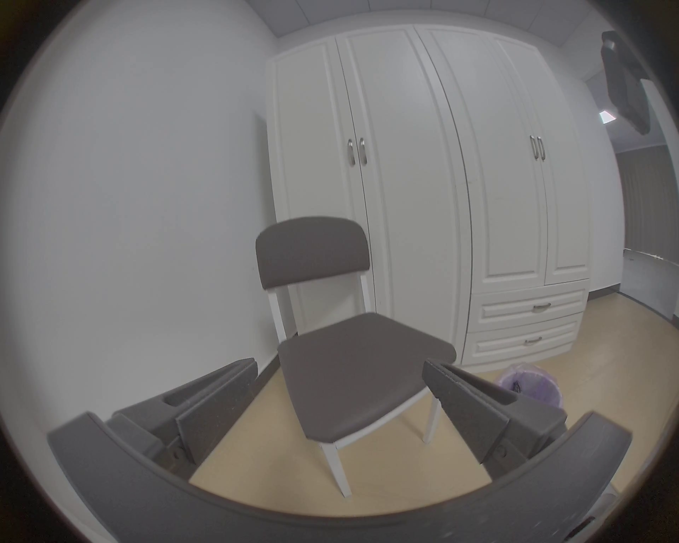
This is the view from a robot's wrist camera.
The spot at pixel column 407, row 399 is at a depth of 30 cm.
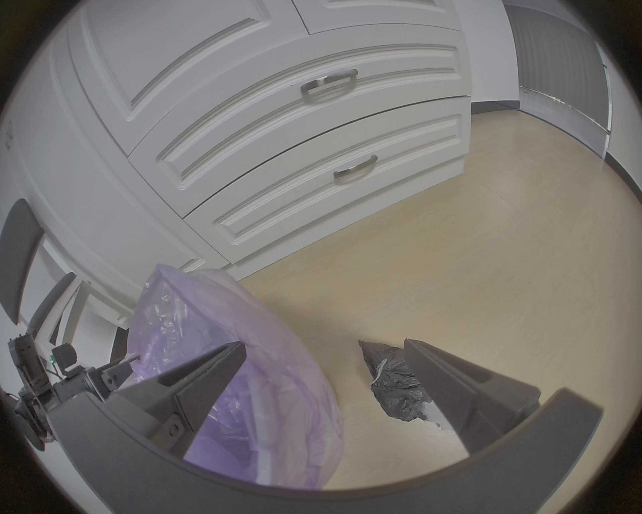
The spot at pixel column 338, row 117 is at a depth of 28 cm.
